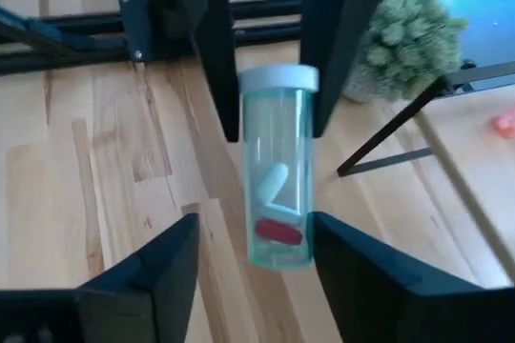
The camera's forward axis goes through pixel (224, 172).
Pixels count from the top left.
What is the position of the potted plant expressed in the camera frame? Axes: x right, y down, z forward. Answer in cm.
[19.9, -13.9, 33.9]

